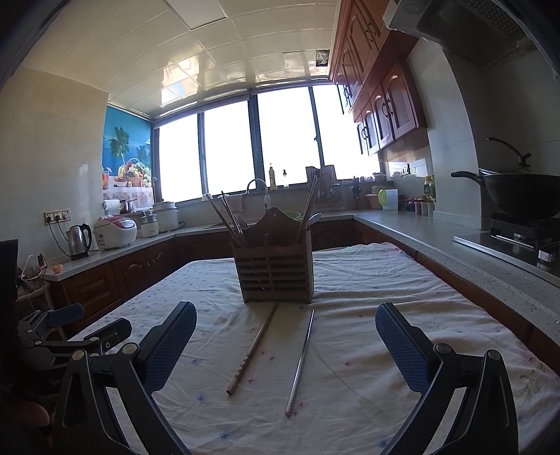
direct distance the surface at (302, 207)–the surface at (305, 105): 1.17 m
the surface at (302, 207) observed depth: 2.03 m
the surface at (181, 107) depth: 2.11 m
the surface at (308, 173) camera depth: 1.90 m
